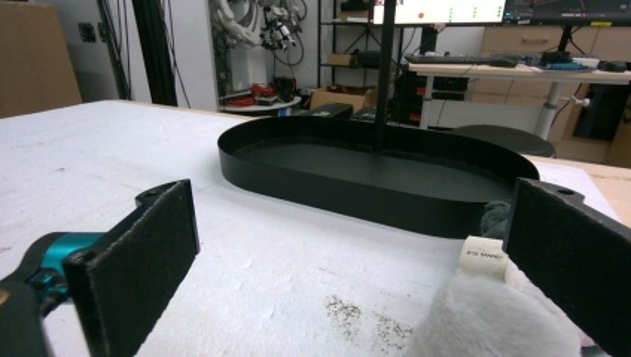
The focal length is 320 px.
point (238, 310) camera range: 166 mm
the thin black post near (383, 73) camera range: 321 mm
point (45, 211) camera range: 249 mm
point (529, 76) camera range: 1165 mm
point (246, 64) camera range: 2198 mm
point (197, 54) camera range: 1753 mm
